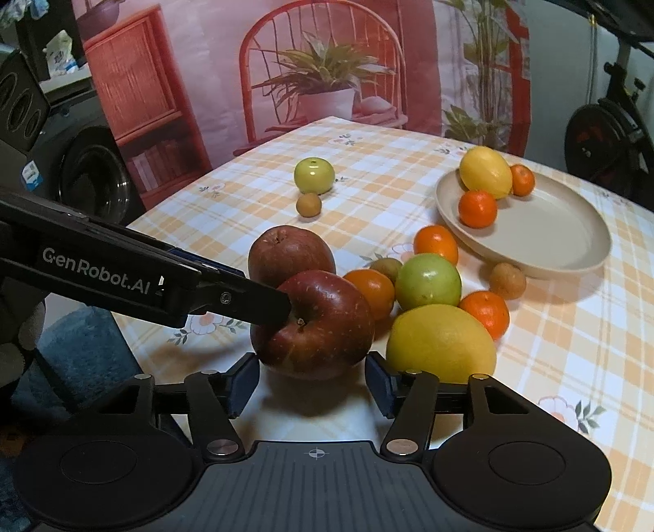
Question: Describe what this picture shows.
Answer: A black robotic gripper reaches toward assorted fruit on a table with a checked, floral tablecloth, with a washing machine and a pink-toned backdrop of a chair and plants behind.

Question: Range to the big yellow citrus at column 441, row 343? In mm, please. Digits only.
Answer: 131

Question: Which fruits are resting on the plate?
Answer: A yellow lemon-like fruit and two small orange fruits are on the plate.

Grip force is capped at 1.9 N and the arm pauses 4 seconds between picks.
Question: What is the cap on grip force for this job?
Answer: 1.9 N

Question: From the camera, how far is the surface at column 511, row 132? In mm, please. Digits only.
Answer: 757

